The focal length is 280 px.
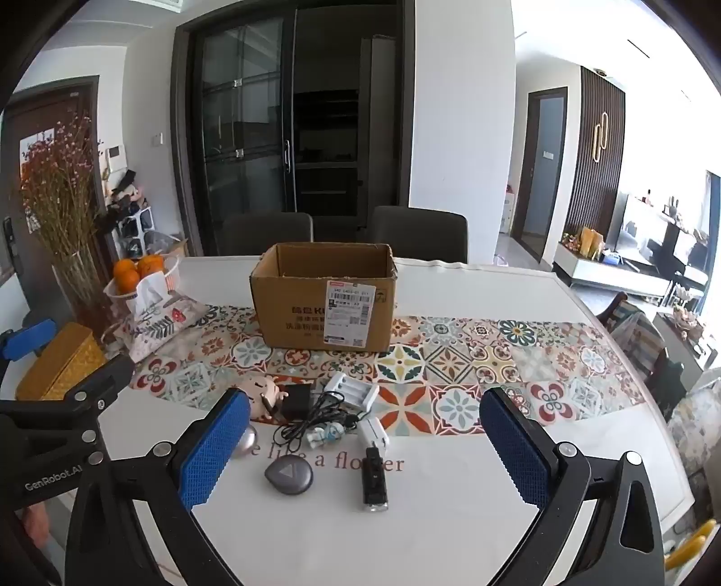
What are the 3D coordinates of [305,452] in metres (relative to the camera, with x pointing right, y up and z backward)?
(-0.080, -0.193, -0.337)

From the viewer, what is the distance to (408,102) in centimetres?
118.2

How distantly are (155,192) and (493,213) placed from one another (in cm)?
236.5

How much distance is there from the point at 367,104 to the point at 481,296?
4.812 ft

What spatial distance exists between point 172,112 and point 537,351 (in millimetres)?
2273

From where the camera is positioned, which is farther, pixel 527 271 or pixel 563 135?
pixel 563 135

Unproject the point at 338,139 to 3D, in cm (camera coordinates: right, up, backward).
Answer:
(-25.5, 168.7, -235.8)

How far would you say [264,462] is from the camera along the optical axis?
318mm

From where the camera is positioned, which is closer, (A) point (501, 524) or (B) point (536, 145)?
(A) point (501, 524)

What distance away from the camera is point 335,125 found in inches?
89.72

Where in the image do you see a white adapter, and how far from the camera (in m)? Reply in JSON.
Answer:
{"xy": [373, 432], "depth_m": 0.321}

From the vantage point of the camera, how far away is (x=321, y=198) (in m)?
2.798

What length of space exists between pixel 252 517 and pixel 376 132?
1863 millimetres

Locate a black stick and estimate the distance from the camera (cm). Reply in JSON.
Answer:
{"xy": [373, 482], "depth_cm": 27.5}

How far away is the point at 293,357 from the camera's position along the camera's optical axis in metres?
0.489

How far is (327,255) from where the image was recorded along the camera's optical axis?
1.811 ft

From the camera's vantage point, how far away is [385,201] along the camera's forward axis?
68.92 inches

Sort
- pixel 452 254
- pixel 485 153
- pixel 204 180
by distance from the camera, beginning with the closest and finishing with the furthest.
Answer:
pixel 452 254 → pixel 485 153 → pixel 204 180

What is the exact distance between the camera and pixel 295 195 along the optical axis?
5.403 feet
